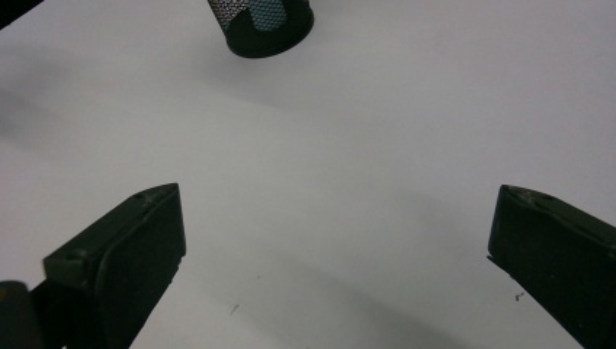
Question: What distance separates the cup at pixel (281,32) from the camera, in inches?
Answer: 10 in

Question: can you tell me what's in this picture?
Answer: a gripper's two dark fingers are open over a pale surface, with the bottom of a black mesh holder showing at the top edge.

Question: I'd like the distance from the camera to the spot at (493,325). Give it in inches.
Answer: 5 in

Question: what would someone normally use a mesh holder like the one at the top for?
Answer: it's normally used for keeping pens, pencils and other small desk items together.

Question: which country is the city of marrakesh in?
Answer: marrakesh is in morocco.

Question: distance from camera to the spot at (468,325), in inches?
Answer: 5 in

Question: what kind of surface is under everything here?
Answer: it's a plain, smooth white or light grey surface with a few small dark specks on it.

